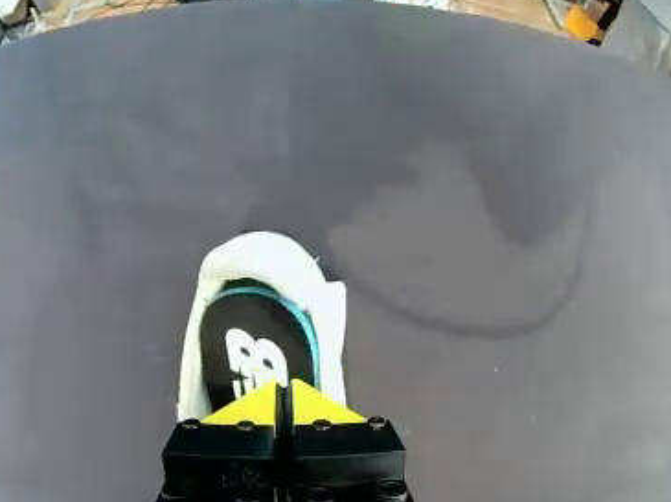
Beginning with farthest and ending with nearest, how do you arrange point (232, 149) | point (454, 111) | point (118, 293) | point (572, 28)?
point (572, 28) → point (454, 111) → point (232, 149) → point (118, 293)

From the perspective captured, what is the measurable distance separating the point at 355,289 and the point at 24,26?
202.8 centimetres

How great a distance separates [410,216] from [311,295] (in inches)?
5.62

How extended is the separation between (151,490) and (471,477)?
0.778 feet

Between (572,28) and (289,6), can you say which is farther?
(572,28)

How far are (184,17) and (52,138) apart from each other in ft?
0.602

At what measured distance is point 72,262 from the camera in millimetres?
261

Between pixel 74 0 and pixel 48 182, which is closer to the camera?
pixel 48 182

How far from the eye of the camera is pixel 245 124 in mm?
300

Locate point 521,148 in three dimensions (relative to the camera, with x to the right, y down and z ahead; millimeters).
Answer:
(170, -89, 315)

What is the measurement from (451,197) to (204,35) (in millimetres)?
274

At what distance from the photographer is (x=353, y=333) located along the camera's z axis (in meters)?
0.266

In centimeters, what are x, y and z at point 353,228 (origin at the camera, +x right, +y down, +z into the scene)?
(1.4, -1.6, 28.5)

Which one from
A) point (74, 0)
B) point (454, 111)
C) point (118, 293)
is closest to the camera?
point (118, 293)

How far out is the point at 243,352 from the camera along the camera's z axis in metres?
0.179

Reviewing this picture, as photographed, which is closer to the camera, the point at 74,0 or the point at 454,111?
the point at 454,111

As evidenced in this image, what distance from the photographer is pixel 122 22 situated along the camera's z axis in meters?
0.322

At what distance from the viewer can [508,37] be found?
350 mm

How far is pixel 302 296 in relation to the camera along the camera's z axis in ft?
0.557

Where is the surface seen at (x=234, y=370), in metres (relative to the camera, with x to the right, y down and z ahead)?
(-0.048, 0.059, 0.181)

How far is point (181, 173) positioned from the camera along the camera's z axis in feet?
0.938

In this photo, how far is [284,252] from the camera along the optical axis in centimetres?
17.0

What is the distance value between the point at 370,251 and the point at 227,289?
0.436 ft
